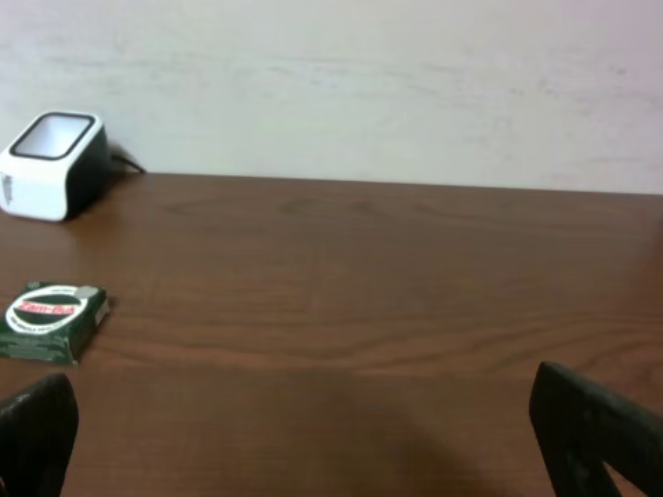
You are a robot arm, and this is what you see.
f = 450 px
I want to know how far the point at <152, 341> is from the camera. About 33.0 centimeters.
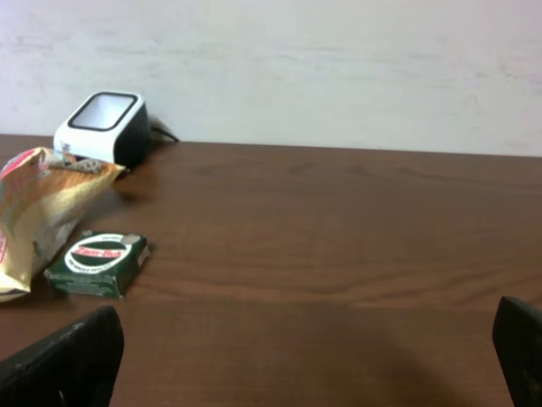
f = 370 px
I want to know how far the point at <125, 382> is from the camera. About 26.2 centimeters.
